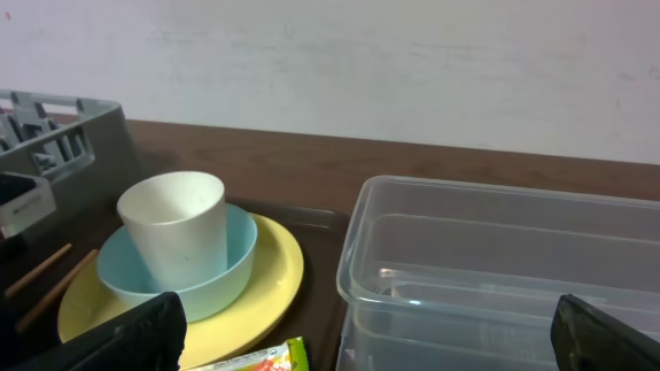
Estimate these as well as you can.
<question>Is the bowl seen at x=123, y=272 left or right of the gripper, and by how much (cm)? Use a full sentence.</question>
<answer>For the fingers to line up with the bowl, the hand should shift 19 centimetres left.</answer>
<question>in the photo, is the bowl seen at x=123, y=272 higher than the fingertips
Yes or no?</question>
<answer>Yes.</answer>
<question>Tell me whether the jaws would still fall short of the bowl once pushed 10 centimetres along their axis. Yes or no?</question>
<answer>yes</answer>
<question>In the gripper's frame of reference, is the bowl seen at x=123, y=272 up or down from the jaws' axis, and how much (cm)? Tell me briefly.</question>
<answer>Move 11 centimetres down.</answer>
